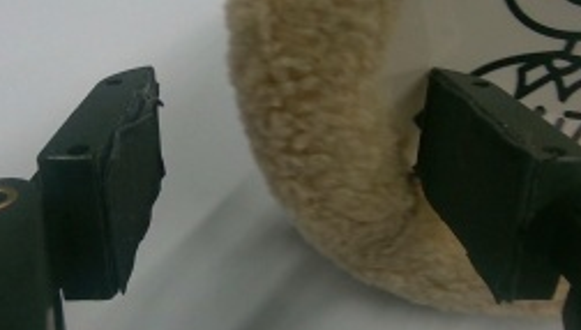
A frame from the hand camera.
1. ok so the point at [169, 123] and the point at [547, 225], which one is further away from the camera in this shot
the point at [169, 123]
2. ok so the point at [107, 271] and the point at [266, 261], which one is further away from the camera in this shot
the point at [266, 261]
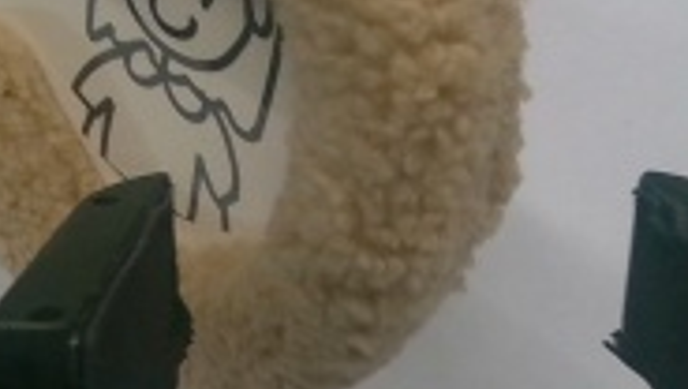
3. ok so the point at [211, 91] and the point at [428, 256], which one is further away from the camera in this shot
the point at [211, 91]
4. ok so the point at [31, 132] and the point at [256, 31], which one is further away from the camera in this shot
the point at [31, 132]
